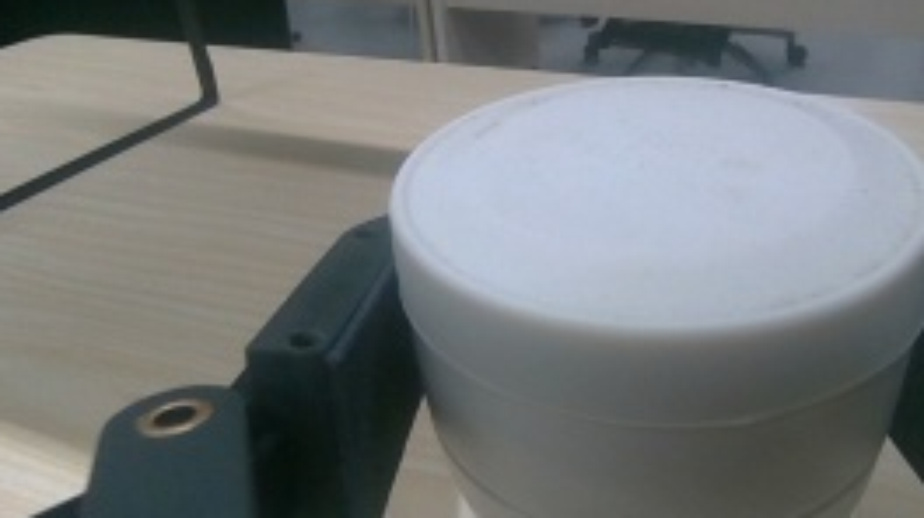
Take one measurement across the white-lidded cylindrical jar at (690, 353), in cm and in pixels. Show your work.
Actual size ≈ 4.7 cm
Endpoints: (418, 353), (911, 353)
Apparent size = 911 - 418 = 493 px
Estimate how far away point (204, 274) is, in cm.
32.7
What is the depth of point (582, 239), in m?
0.069
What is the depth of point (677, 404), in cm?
6.2
